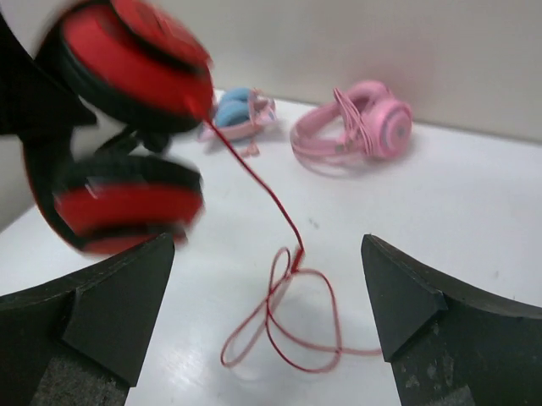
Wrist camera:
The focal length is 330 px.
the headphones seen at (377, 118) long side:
21.4 centimetres.
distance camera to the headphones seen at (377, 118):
55.1 centimetres.
